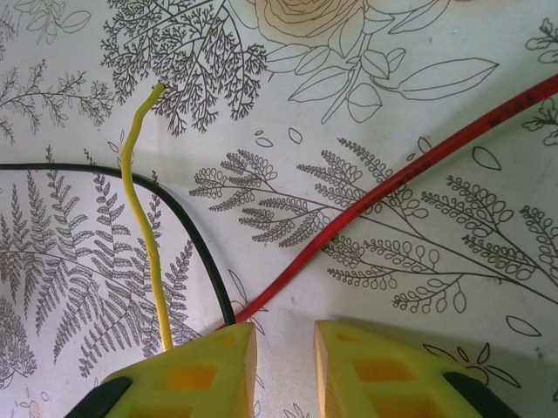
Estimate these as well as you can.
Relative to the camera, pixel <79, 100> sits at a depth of 14.5 cm.
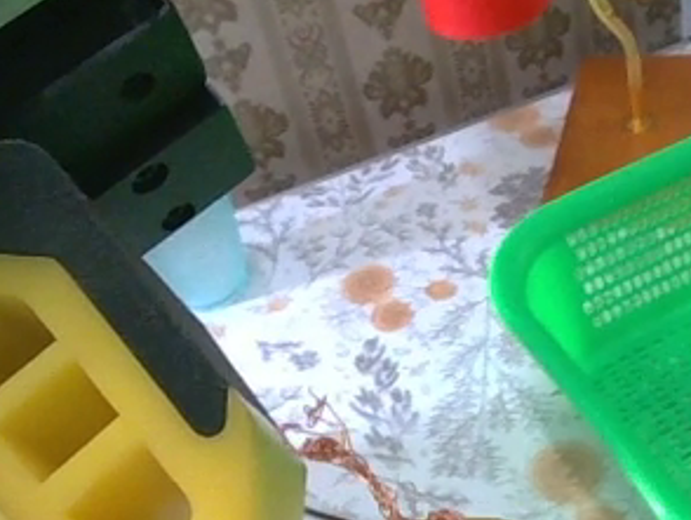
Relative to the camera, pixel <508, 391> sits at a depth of 55.3 cm.
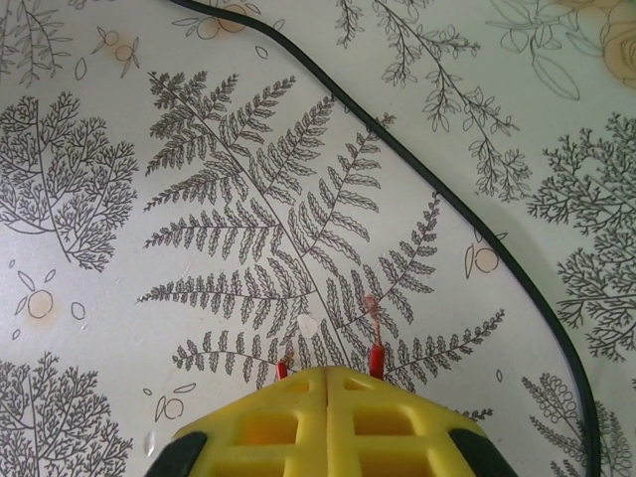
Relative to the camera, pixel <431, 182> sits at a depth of 12.3 cm.
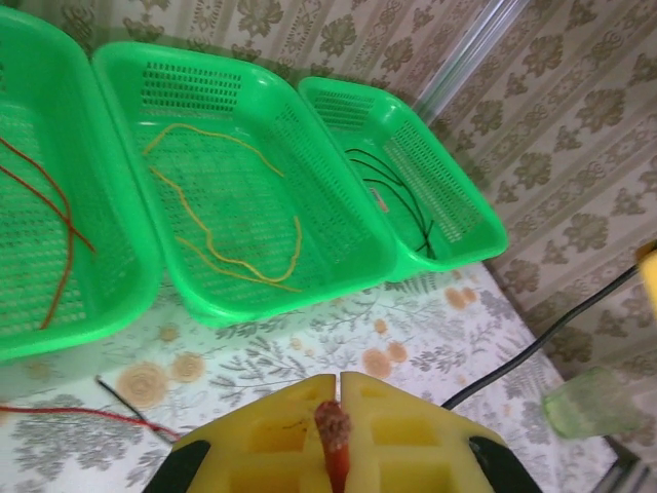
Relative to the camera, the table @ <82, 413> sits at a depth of 31.4 cm.
